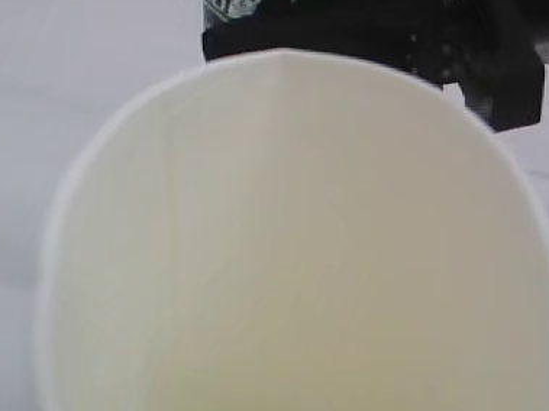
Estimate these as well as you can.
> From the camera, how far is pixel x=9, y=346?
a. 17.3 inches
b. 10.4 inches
b. 10.4 inches
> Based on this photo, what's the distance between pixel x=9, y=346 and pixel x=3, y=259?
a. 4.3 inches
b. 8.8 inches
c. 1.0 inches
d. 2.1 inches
d. 2.1 inches
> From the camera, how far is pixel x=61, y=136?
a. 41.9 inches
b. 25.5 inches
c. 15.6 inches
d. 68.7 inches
c. 15.6 inches
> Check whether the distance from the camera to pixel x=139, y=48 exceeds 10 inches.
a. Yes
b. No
a. Yes
